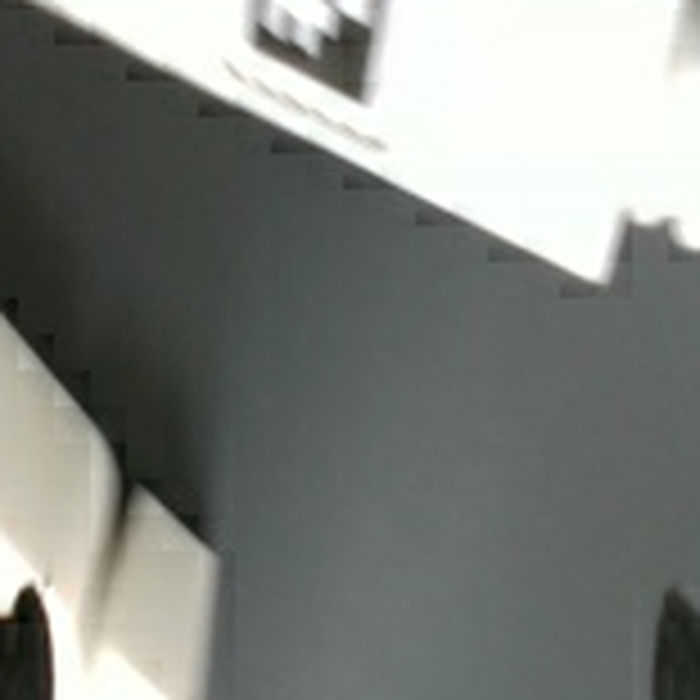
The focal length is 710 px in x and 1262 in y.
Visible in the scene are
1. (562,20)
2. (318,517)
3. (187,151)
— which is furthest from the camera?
(318,517)

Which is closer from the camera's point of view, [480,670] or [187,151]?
[187,151]

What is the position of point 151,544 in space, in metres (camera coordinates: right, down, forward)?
(-0.048, 0.026, 0.170)

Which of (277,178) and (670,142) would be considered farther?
(277,178)

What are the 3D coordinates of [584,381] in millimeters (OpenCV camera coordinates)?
(52, 4, 162)

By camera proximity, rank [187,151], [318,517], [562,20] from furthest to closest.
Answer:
[318,517], [187,151], [562,20]

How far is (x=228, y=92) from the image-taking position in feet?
0.358

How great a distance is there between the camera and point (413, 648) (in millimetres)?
190

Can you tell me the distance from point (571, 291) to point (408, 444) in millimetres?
41

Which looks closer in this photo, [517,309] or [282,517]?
[517,309]

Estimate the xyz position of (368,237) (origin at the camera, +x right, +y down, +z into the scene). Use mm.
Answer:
(4, -14, 152)

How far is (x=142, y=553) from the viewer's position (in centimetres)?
16.8

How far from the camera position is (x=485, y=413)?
0.166 m

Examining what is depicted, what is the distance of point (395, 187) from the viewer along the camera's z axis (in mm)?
149

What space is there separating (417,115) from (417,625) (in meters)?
0.099

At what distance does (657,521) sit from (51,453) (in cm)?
14.0

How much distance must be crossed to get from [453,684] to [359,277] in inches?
2.94

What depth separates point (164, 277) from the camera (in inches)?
6.20

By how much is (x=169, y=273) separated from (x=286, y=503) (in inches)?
1.73

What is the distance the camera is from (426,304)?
0.515ft

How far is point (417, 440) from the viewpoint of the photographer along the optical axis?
169 mm

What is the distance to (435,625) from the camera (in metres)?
0.187

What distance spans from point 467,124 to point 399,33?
0.013 m
